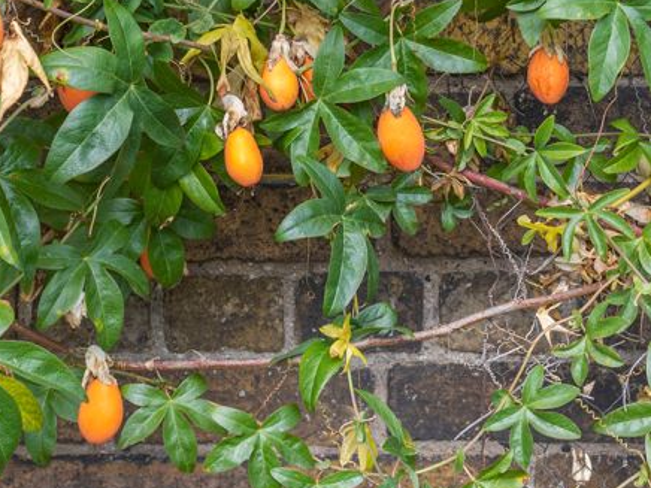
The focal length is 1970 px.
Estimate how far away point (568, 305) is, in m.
1.695
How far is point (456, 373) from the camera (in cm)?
184.8
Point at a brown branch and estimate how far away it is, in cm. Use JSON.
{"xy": [362, 345], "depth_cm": 173.5}
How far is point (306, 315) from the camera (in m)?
1.846
